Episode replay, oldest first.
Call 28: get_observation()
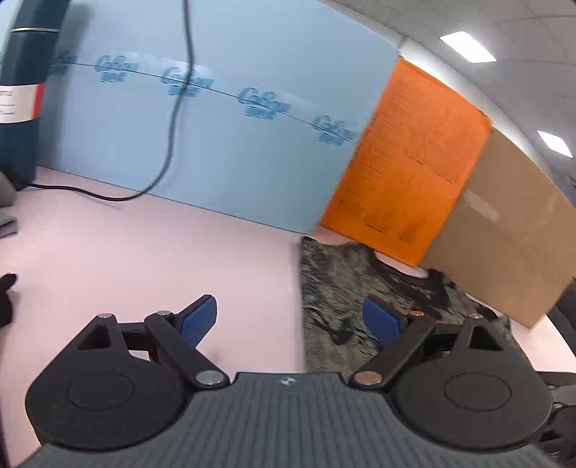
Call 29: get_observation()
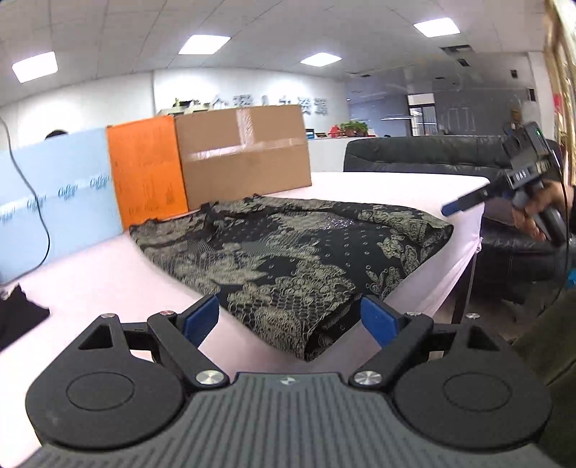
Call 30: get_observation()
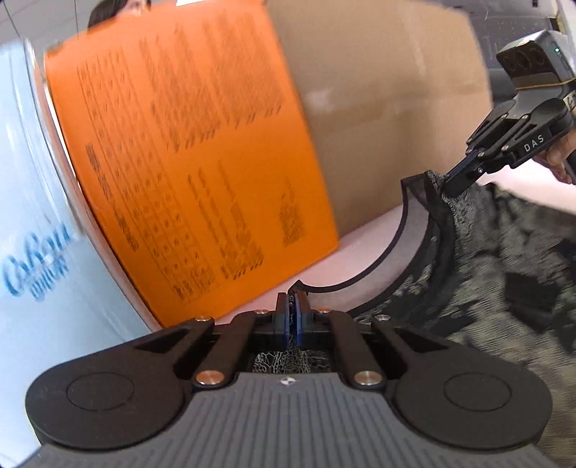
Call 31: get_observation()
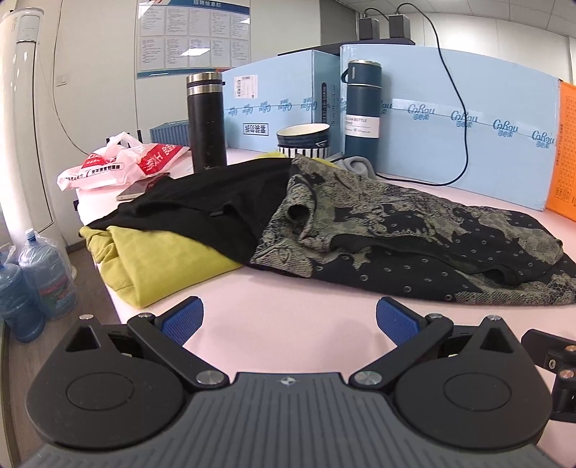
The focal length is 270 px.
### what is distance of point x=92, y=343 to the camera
The distance between the lens and point x=92, y=343 is 7.3 centimeters.

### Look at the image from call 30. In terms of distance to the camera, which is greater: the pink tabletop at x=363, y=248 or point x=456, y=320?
Of the pink tabletop at x=363, y=248 and point x=456, y=320, the one sitting further away is the pink tabletop at x=363, y=248.

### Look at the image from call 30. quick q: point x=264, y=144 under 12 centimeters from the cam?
No

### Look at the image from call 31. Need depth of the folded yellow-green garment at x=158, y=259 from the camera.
The range from the camera to the folded yellow-green garment at x=158, y=259 is 18.7 centimeters.

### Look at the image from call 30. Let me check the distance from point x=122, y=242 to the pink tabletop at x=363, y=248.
The estimated distance from the pink tabletop at x=363, y=248 to point x=122, y=242 is 22.8 centimeters.

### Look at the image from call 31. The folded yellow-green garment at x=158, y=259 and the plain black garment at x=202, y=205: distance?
distance from the folded yellow-green garment at x=158, y=259 to the plain black garment at x=202, y=205 is roughly 10.1 centimeters

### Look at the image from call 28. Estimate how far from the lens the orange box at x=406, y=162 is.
Seen from the camera, the orange box at x=406, y=162 lies at a depth of 36.8 centimeters.

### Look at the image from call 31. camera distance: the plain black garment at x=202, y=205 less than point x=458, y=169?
Yes

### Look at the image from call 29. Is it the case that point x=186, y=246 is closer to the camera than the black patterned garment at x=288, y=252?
No

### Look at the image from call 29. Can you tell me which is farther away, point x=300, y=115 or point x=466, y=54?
Between point x=300, y=115 and point x=466, y=54, the one lying at greater depth is point x=466, y=54.

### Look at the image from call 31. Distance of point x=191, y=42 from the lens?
The estimated depth of point x=191, y=42 from the camera is 184.4 centimeters.

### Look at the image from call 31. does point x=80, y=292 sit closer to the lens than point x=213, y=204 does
No

